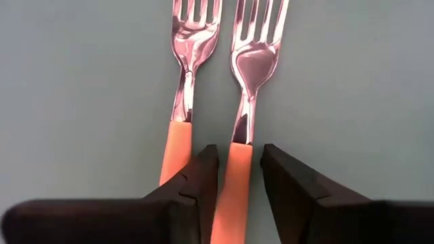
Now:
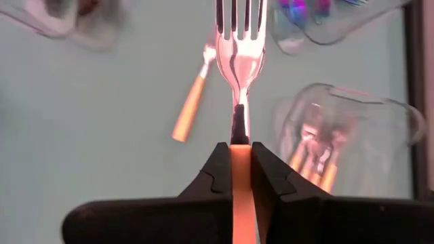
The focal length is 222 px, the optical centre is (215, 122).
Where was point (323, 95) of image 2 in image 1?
out of view
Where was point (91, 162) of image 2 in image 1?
out of view
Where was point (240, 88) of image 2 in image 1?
moved
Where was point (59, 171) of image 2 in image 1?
out of view
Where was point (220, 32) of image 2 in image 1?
moved
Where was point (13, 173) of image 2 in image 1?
out of view
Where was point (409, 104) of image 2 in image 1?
out of view
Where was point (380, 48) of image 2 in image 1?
out of view
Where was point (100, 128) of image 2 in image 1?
out of view
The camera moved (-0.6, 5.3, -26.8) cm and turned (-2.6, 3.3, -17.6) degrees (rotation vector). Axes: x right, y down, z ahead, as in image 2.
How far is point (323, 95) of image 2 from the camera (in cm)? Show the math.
Match in image 1: out of view, so can't triangulate
Estimated depth ≈ 37.4 cm
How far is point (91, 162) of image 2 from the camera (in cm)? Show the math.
Match in image 1: out of view, so can't triangulate
Estimated depth ≈ 36.5 cm
